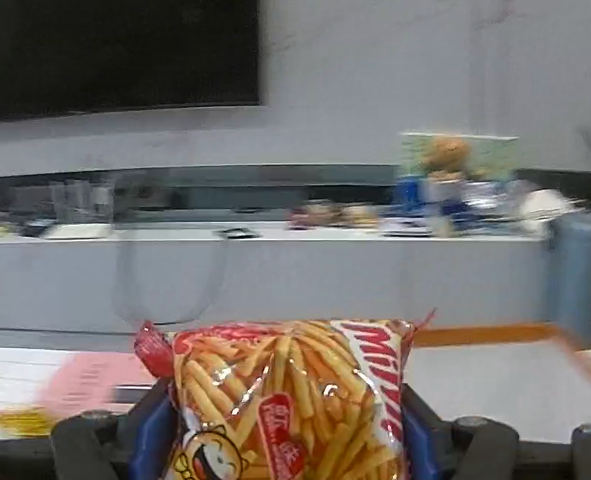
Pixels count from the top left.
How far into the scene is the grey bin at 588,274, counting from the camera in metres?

1.39

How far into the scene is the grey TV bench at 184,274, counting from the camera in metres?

1.61

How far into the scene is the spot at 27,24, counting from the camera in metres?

1.60

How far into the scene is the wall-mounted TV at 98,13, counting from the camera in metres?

1.60

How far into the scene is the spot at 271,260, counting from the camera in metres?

1.60

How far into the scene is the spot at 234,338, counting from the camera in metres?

0.12

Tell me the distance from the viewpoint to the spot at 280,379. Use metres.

0.11

